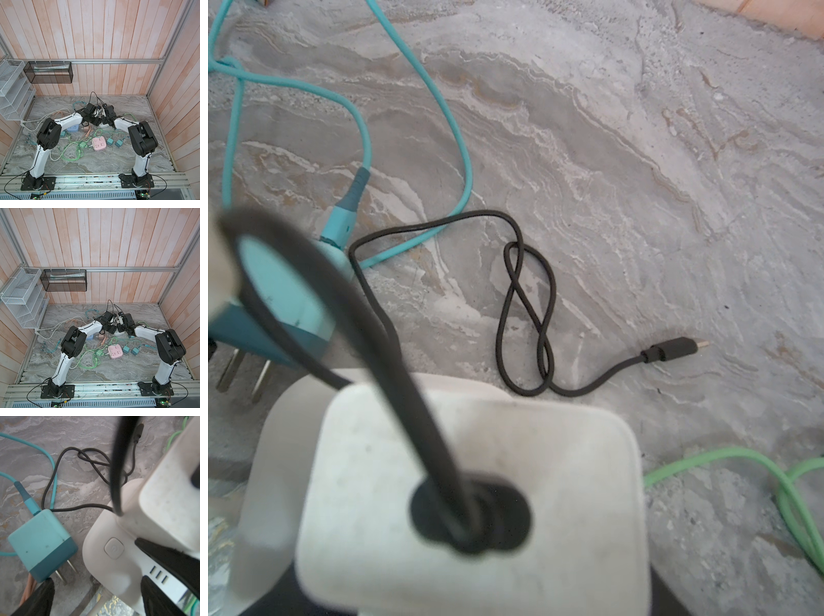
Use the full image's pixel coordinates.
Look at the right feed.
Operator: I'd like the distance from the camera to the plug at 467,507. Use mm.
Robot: Around 58 millimetres.
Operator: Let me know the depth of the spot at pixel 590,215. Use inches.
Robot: Around 7.5 inches.
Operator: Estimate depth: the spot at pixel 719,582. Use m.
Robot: Around 0.159 metres.
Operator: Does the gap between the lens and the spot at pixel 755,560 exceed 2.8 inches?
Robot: Yes.
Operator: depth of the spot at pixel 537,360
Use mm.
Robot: Around 164 millimetres.
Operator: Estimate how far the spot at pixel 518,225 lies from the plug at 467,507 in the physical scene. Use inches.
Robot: Around 5.6 inches.
